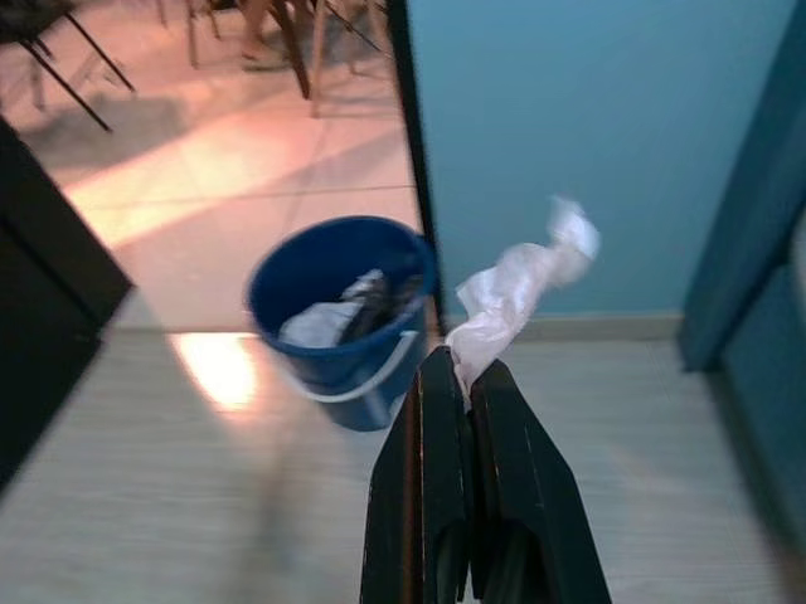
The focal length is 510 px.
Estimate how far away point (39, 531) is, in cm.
85.9
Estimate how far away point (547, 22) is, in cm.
55.6
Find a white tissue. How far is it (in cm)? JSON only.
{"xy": [499, 298], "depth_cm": 10.1}
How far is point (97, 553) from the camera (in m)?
0.827
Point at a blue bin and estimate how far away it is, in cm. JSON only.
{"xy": [357, 378], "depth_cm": 72.3}
